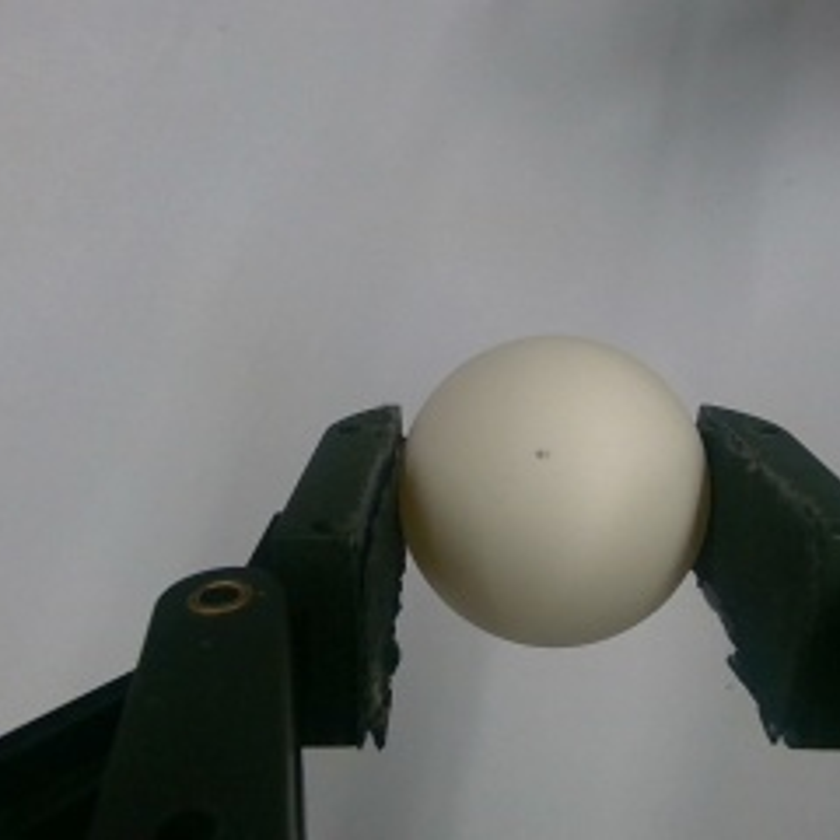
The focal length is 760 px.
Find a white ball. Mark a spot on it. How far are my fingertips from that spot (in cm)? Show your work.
Where the fingertips would meet: pixel (552, 463), depth ~ 11.2 cm
White ball: pixel (551, 484), depth ~ 7.2 cm
Forward = object depth - fingertip depth = 7.2 - 11.2 = -4.0 cm
Right of the fingertips ~ -0.4 cm
Down from the fingertips ~ 0.0 cm
Distance = sqrt(forward**2 + right**2 + down**2) = sqrt((-4.0)**2 + (-0.4)**2 + 0.0**2) = 4.0 cm
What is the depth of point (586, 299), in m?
0.272
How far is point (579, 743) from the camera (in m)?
0.214
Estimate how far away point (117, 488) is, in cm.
25.6
